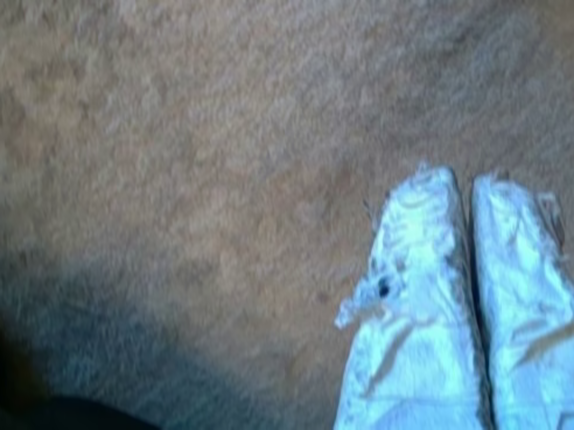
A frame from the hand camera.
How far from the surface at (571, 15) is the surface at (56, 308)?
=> 37.8 centimeters
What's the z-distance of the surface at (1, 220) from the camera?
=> 51.7 centimeters
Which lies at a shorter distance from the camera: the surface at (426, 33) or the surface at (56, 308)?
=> the surface at (426, 33)
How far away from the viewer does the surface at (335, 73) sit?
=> 45.1 centimeters
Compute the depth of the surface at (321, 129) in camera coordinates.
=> 46.1 centimeters
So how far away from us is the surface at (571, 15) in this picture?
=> 41.7 centimeters
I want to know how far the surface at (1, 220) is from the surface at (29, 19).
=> 13.1 centimeters
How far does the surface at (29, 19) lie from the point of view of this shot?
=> 47.6 centimeters
